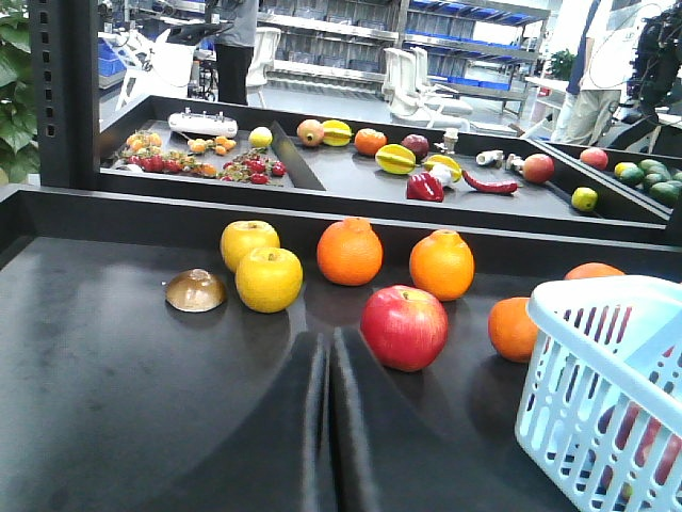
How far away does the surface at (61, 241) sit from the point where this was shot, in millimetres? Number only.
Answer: 810
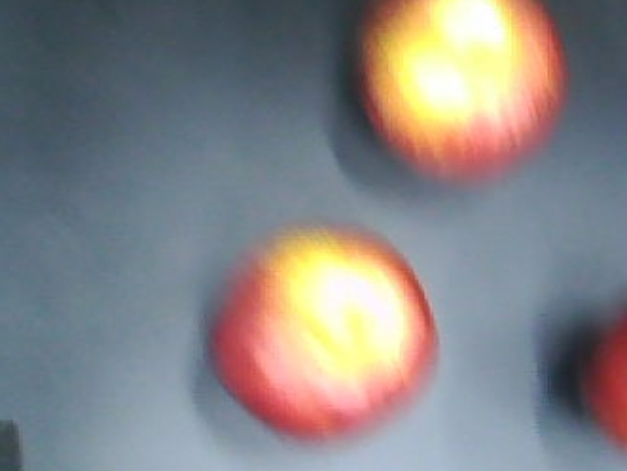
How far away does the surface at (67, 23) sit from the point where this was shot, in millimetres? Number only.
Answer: 371
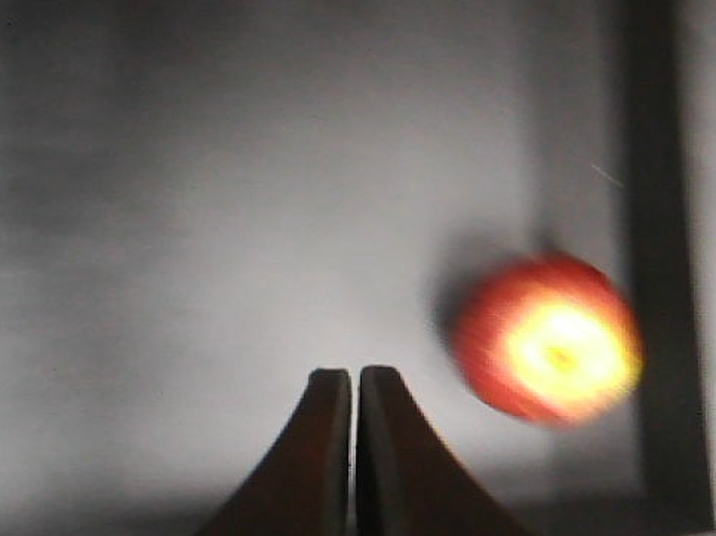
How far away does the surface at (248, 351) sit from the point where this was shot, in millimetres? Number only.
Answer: 352
